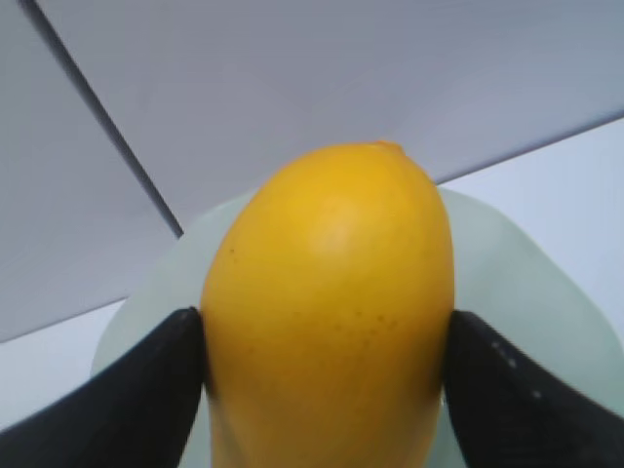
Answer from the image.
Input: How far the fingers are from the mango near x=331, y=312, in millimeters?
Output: 30 millimeters
